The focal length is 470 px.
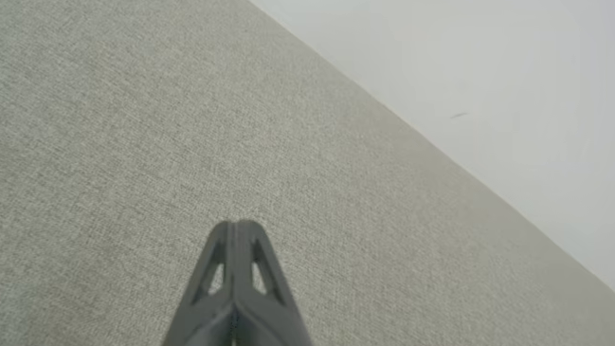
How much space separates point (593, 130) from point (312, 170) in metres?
0.565

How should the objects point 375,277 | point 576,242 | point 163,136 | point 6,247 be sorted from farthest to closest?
point 576,242 → point 375,277 → point 163,136 → point 6,247

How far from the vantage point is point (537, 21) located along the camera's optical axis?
601 mm

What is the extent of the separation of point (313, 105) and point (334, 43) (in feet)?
0.995

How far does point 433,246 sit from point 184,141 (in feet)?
0.620

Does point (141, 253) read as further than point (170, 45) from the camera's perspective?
No

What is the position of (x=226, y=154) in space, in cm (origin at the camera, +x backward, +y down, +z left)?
(-23.8, -1.0, 4.2)

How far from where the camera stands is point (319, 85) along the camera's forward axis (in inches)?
14.90

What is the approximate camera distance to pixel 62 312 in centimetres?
14.4

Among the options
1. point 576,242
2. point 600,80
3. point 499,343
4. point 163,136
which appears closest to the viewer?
point 163,136

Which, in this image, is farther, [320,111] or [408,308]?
[320,111]

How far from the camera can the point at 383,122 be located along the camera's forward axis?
0.424m

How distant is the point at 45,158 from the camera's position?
0.550ft

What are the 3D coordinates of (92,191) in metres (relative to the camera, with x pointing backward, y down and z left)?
(-0.173, 0.007, 0.086)

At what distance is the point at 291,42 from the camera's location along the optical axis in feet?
1.338

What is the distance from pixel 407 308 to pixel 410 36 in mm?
432

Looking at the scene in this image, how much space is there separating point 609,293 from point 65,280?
0.714 metres

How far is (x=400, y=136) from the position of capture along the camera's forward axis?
0.432 metres

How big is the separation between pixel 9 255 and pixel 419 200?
283mm

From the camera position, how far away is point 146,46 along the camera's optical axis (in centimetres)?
24.9

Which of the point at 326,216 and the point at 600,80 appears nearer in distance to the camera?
the point at 326,216

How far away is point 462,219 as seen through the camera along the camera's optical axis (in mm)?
398

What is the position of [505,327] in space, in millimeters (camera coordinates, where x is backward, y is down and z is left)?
(-331, 104, -132)
